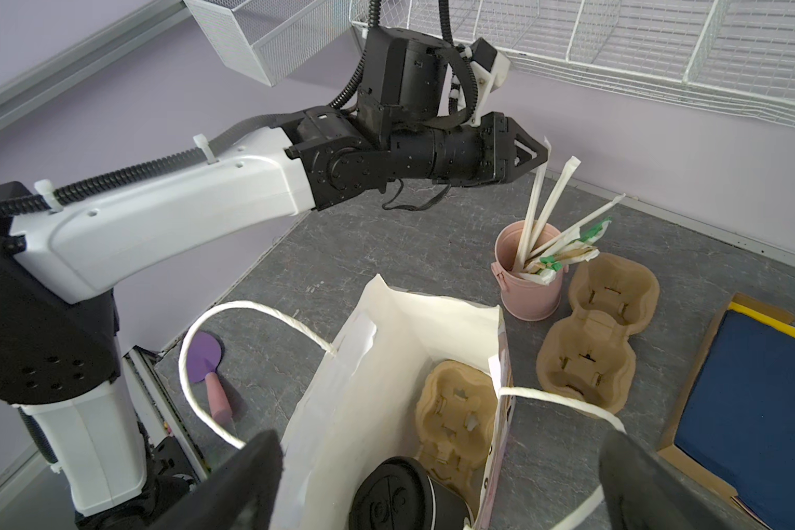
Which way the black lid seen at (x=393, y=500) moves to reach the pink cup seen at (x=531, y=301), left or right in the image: right.
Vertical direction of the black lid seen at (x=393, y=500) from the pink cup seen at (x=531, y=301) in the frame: down
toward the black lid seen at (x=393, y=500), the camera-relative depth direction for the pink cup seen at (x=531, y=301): closer
